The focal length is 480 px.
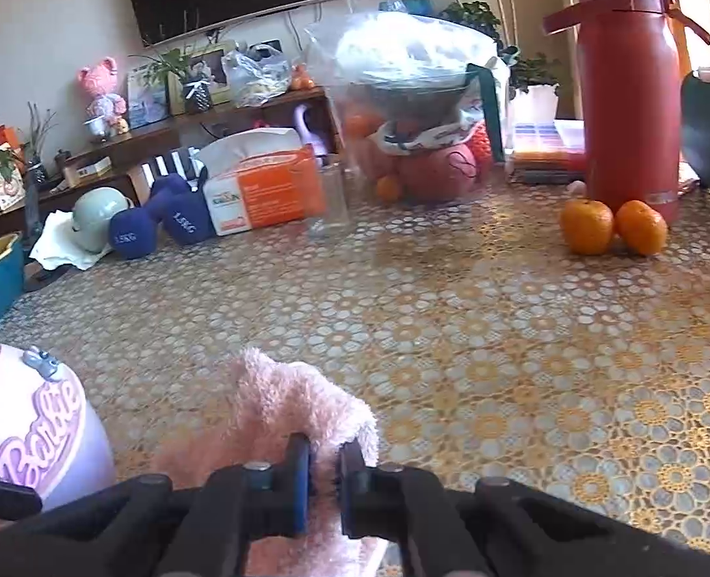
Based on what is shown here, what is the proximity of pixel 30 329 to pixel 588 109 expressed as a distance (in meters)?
0.62

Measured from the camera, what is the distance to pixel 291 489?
0.10 m

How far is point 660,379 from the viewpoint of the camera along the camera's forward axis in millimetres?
250

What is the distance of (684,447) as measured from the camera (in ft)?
0.67

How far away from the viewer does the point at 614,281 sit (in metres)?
0.34

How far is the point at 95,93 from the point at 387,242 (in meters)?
1.99

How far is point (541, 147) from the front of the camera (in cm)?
52.7

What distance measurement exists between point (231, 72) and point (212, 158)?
48.12 inches

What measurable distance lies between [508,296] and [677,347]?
134mm

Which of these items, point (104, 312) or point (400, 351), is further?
point (104, 312)

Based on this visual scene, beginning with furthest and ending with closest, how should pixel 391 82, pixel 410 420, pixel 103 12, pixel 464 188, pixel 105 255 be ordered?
pixel 103 12 > pixel 105 255 > pixel 464 188 > pixel 391 82 > pixel 410 420

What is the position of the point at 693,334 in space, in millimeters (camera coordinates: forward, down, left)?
(276, 25, -236)

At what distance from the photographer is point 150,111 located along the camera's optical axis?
1.90 metres

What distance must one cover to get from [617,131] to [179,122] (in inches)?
69.69

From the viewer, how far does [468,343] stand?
0.32 m

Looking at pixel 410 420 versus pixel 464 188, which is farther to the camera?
pixel 464 188

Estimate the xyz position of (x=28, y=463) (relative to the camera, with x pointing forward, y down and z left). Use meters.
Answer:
(0.164, 0.073, 0.140)

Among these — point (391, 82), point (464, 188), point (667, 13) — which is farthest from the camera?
point (464, 188)

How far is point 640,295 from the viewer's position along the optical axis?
1.063 feet

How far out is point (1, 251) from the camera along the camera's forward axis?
1.804 ft

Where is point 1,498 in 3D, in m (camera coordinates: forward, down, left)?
(0.138, 0.079, 0.137)

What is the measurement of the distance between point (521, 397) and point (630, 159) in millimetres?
255

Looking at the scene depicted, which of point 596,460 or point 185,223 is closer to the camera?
point 596,460
